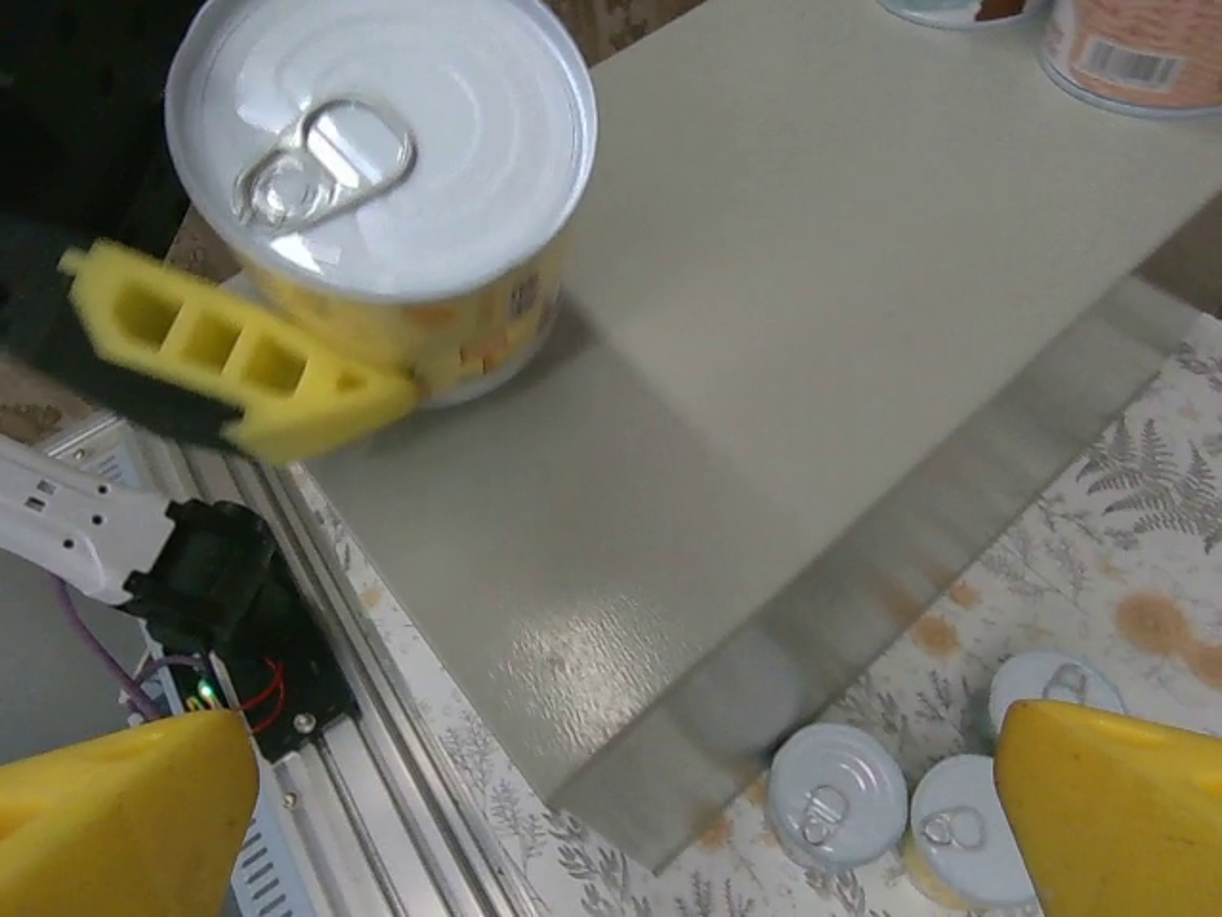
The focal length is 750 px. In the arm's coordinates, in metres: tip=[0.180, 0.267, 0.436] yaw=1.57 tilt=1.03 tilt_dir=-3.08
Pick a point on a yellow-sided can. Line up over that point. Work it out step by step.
Yellow-sided can: pixel (388, 153)
Spot straight below the gripper: (663, 825)
Gap right in the picture ≈ -0.039 m
Gap up in the picture ≈ 0.098 m
Picture right, in the arm's axes = (cos(yaw), sin(yaw)) = (cos(1.57), sin(1.57)) = (0.001, 1.000)
Picture up, in the arm's axes = (-sin(yaw), cos(yaw)) = (-1.000, 0.001)
Move = gap right × picture right + gap up × picture up = -0.039 × (0.001, 1.000) + 0.098 × (-1.000, 0.001) = (-0.098, -0.039) m
New position = tip + move = (0.180, 0.267) + (-0.098, -0.039) = (0.082, 0.228) m
Length of the move = √((-0.098)² + (-0.039)²) = 0.105 m
Already lined up (within 0.02 m)? 0.105 ≥ 0.02, so no
